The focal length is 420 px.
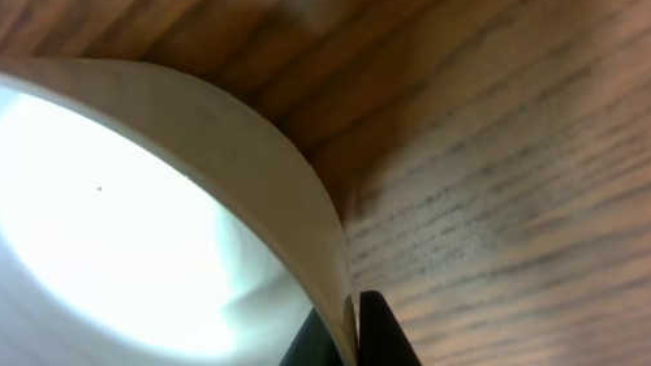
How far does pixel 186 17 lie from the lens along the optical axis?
0.090 meters

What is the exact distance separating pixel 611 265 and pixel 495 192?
1.54 inches

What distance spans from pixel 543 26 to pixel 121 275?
5.10 inches

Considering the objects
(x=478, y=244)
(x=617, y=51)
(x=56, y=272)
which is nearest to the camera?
(x=617, y=51)

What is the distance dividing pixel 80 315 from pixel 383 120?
0.113 m

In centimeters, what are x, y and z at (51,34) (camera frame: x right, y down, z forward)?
(-6.2, -3.4, 9.7)

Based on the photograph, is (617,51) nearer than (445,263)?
Yes

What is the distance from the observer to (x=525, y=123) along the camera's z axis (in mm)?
91

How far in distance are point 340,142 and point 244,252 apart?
0.042 metres

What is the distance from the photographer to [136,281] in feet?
0.428

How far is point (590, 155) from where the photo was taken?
93 millimetres

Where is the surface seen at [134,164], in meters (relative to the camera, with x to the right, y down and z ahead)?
(-0.048, -0.005, 0.108)

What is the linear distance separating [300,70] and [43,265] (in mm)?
99

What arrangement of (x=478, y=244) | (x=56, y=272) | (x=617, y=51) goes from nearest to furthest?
(x=617, y=51), (x=478, y=244), (x=56, y=272)

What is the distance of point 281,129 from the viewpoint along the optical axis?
0.100 metres

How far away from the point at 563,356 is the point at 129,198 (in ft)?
0.437

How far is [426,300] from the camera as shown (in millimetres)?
122

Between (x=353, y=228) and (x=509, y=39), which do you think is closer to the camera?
(x=509, y=39)

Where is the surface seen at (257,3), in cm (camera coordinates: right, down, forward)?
(-1.4, -3.7, 8.7)

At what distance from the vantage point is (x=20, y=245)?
4.96 inches

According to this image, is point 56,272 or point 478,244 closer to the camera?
point 478,244

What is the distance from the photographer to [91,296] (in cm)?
13.5

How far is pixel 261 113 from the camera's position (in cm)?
9.9
